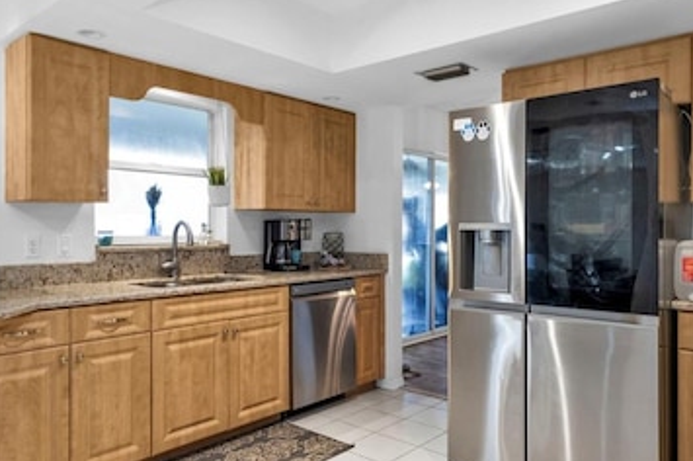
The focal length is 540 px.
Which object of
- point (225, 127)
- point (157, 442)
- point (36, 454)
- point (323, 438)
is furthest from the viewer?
point (225, 127)

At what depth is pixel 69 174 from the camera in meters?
2.85

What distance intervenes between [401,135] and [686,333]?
8.57 feet

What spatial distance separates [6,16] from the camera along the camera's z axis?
2.73 meters

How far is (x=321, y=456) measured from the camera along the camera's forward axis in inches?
121

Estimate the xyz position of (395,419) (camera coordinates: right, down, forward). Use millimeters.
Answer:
(330, 1295, 3719)

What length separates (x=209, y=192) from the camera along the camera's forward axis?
12.6 ft

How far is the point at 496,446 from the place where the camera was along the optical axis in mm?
2769

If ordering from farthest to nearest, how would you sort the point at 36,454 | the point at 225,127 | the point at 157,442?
1. the point at 225,127
2. the point at 157,442
3. the point at 36,454

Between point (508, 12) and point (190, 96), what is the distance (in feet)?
7.49

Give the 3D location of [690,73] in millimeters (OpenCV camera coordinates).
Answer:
(1692, -774, 2718)

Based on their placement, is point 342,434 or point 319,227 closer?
point 342,434

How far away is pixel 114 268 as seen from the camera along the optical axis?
10.9 feet

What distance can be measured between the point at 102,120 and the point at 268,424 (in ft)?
7.00

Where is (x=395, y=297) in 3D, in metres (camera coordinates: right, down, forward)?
(0.39, 0.56, 4.45)

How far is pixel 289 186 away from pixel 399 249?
1.08m

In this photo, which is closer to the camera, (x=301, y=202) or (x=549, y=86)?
(x=549, y=86)

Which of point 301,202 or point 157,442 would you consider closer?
point 157,442

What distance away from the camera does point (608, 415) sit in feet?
8.01

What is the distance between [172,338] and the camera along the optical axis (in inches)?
114

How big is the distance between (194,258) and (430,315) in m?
3.25

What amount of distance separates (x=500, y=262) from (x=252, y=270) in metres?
2.05

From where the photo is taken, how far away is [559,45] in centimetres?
290
